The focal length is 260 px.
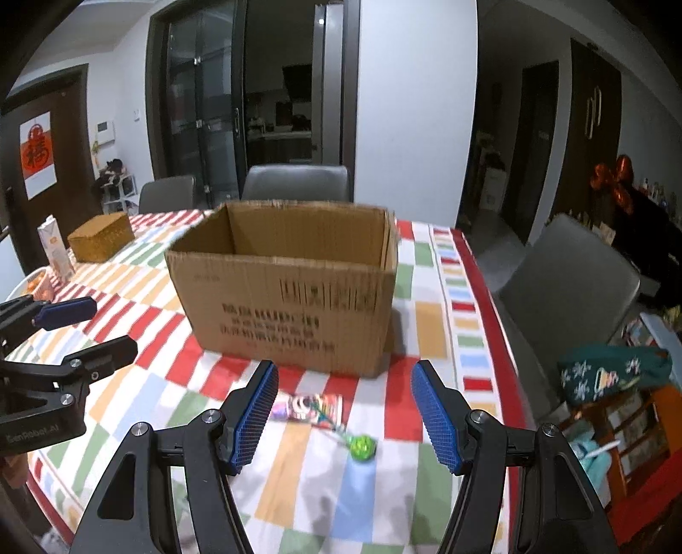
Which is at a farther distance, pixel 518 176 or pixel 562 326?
pixel 518 176

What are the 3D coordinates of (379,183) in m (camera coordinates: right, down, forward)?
(0.186, -0.594, 1.318)

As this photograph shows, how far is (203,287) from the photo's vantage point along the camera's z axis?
23.6 cm

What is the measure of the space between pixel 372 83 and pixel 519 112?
2.626 meters

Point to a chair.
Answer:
(571,281)

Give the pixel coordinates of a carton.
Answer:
[56, 252]

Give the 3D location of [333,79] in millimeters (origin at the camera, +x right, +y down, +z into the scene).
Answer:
(-66, -1198, 1113)

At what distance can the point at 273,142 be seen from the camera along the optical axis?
3018mm

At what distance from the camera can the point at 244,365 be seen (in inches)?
11.80

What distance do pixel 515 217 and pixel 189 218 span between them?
3207mm

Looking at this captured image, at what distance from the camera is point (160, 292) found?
40.7 cm

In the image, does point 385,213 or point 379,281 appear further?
point 385,213

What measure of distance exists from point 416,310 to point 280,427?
0.836 feet

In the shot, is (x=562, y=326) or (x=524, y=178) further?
(x=524, y=178)

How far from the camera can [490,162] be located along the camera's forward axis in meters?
2.747

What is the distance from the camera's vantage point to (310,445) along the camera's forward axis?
0.744 ft

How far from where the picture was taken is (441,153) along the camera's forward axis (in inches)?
45.06

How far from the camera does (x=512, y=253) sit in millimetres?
2133

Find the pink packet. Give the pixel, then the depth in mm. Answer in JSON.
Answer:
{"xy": [313, 408], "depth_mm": 251}

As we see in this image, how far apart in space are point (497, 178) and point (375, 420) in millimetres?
3500
